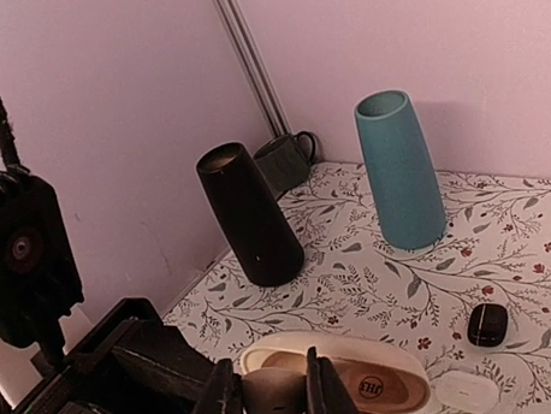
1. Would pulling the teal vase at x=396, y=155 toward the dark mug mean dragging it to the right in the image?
no
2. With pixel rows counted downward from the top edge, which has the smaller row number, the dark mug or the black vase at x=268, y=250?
the dark mug
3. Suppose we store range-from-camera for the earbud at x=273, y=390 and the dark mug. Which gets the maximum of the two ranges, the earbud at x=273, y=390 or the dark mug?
the dark mug
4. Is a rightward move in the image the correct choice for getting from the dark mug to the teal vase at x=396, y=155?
yes
